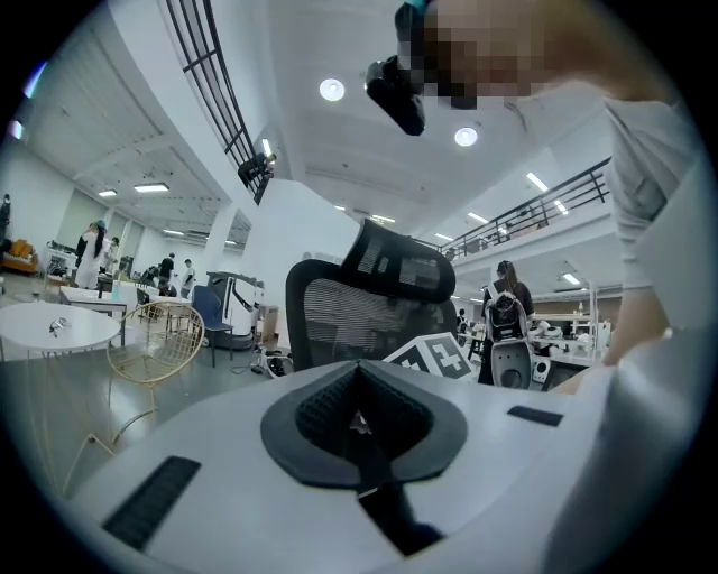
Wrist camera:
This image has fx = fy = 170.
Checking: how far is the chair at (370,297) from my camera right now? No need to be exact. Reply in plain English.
The distance from the camera to the chair at (370,297) is 0.4 m.

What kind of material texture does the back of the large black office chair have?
A see-through mesh

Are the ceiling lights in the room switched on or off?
The ceiling lights are switched on.

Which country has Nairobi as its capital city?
Kenya

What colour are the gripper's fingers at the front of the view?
Black or dark grey

